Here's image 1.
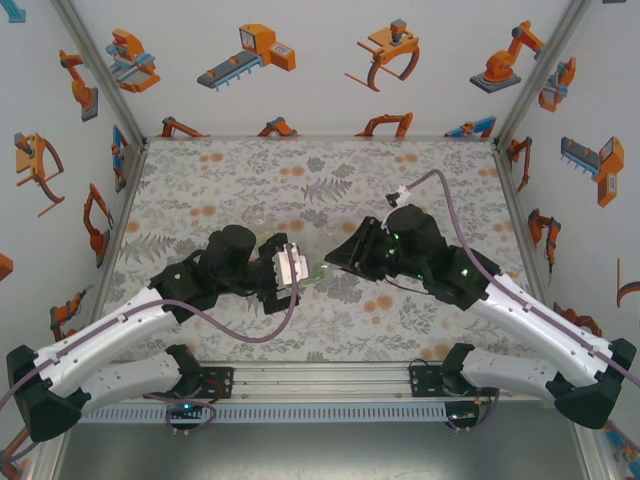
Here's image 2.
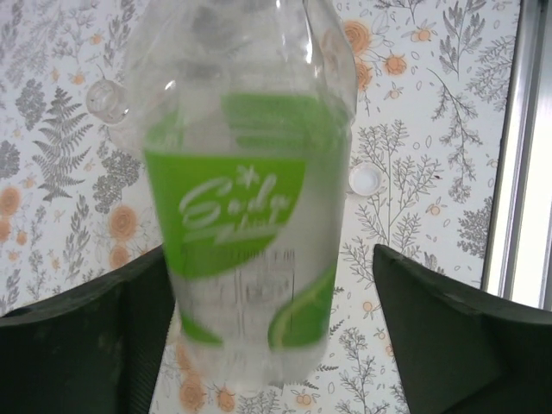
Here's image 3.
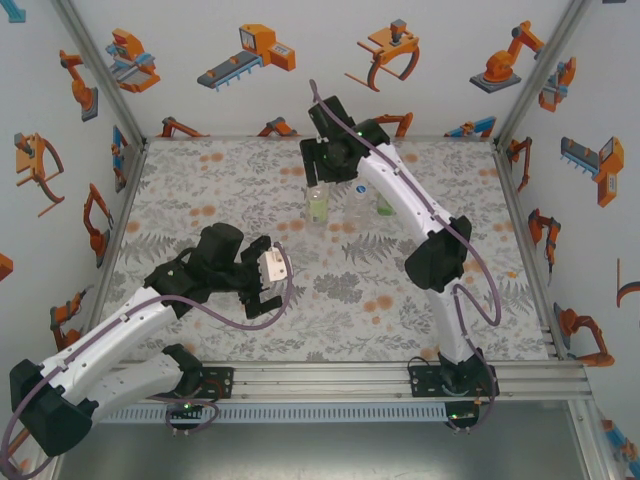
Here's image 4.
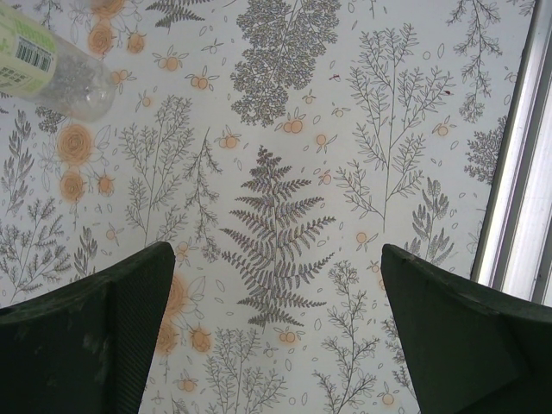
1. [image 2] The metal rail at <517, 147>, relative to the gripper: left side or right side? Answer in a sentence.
Relative to my fingers, the metal rail at <517, 147> is on my right.
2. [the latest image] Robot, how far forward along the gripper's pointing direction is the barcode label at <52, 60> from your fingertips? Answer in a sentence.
The along-axis distance from the fingertips to the barcode label at <52, 60> works out to 0.162 metres.
